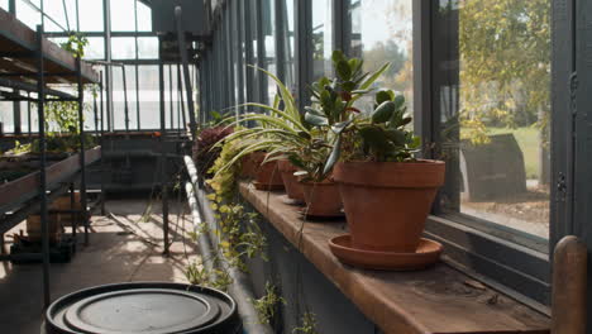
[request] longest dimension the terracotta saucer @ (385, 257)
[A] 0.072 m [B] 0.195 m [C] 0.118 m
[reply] B
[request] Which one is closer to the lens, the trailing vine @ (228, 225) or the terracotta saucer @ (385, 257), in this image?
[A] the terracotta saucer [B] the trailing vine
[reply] A
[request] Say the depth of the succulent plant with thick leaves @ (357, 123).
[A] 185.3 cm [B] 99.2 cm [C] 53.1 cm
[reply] A
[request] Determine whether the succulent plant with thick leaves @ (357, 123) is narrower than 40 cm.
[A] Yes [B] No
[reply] A
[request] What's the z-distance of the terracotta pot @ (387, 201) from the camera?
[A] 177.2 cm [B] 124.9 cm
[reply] A
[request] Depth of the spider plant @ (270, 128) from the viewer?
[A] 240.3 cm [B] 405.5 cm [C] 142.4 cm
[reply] A
